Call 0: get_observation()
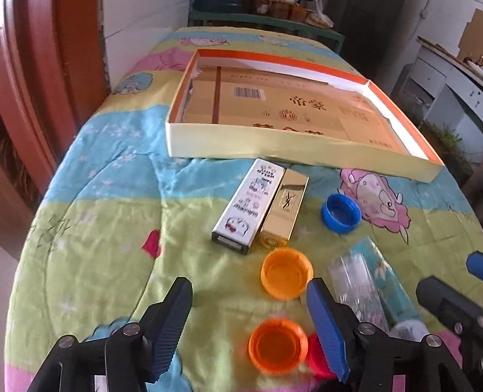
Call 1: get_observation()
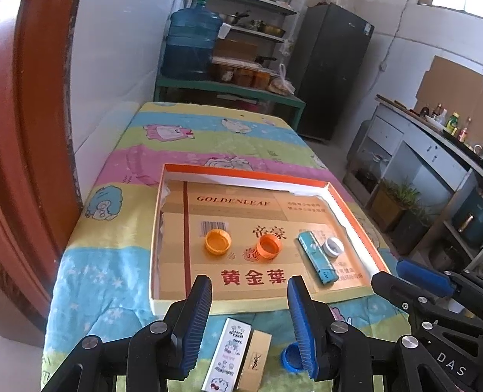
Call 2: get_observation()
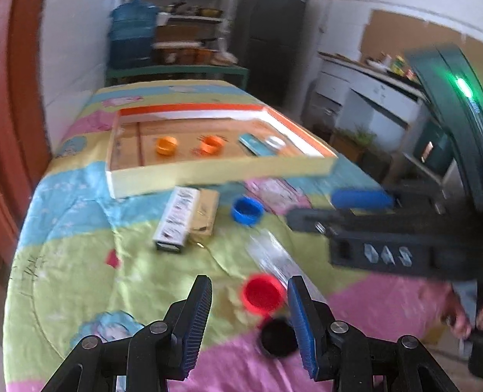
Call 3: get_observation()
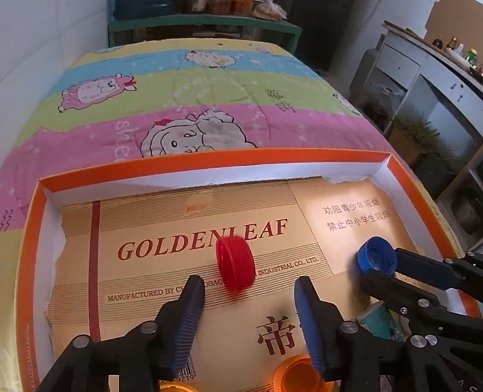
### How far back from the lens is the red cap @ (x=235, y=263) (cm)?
11.3cm

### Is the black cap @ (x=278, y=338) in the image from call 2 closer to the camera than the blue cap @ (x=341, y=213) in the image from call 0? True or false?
True

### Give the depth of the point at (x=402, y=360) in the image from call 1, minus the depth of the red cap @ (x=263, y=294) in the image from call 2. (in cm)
-11.2cm

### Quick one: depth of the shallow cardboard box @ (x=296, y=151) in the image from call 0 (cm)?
19.4cm

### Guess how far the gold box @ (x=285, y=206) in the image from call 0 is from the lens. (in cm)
15.5cm

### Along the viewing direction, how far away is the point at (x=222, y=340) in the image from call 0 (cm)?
10.9cm

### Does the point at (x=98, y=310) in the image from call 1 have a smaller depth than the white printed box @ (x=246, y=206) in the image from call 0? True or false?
False

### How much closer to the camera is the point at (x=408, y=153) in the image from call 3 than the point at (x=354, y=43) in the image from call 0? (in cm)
68.9cm

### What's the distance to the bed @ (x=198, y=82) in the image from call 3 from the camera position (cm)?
29.7cm

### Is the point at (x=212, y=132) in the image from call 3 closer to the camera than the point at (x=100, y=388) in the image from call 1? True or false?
False

